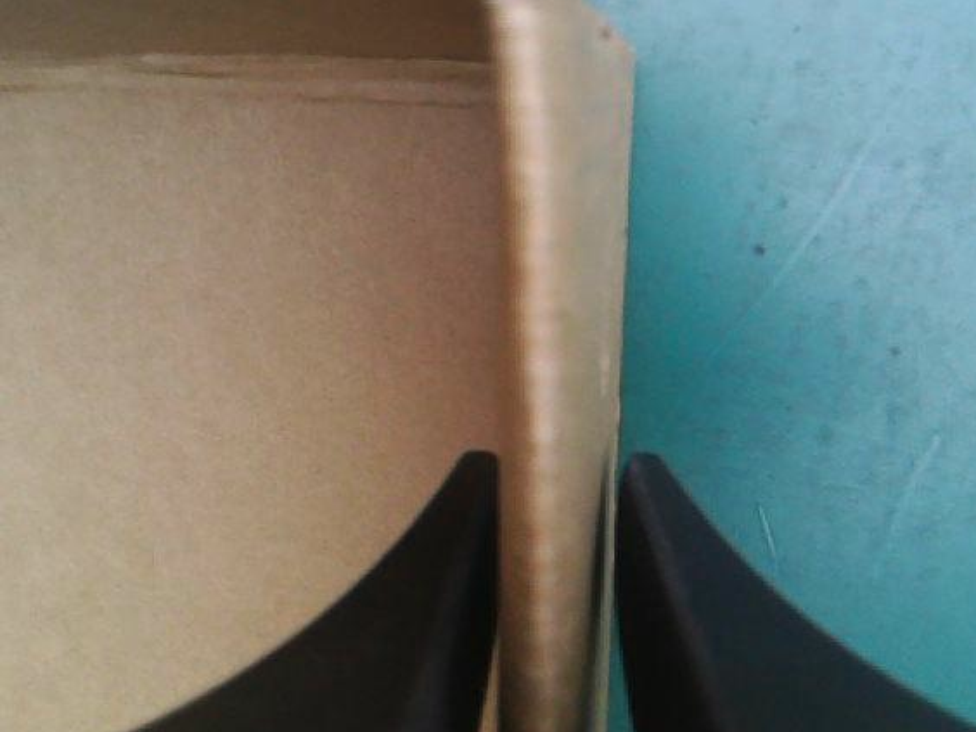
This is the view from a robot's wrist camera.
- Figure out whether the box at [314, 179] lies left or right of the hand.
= left
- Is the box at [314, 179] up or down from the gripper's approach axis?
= up
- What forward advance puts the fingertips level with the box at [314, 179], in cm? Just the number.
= 6.2
